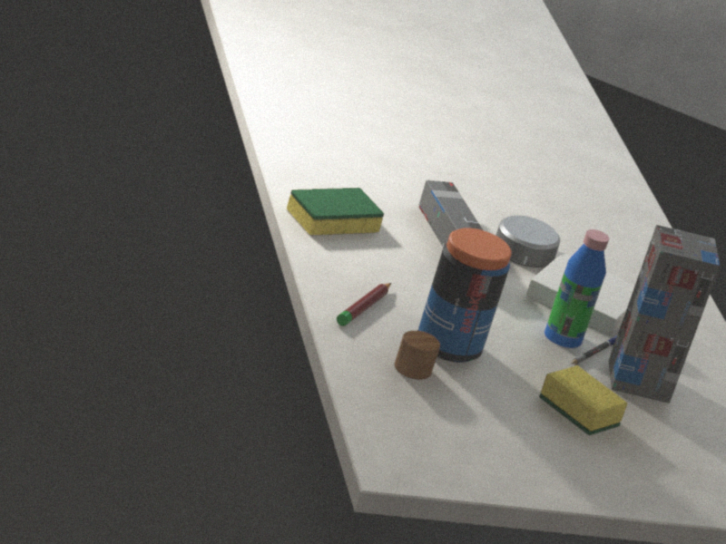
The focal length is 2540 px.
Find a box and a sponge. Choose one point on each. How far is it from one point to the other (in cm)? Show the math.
Box: at (663, 314), depth ≈ 308.5 cm
Sponge: at (583, 400), depth ≈ 302.6 cm
Offset in the image plane ≈ 14.5 cm
Depth offset = 308.5 - 302.6 = 5.9 cm
Distance = sqrt(offset in the image plane^2 + depth offset^2) = sqrt(14.5^2 + 5.9^2) = 15.7 cm
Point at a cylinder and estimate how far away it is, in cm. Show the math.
Position in the image: (416, 354)
Edges: (410, 377), (424, 332)
Size in the image = sqrt((424 - 410)^2 + (377 - 332)^2) = 47 px
Physical size ≈ 5.8 cm
Depth = focal length * physical size / size in the image = 2540 * 5.8 / 47 = 313.4 cm
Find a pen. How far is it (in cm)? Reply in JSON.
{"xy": [593, 351], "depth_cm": 319.8}
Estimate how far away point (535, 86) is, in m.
3.904
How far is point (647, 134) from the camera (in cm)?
593.4
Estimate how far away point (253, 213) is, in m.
5.091
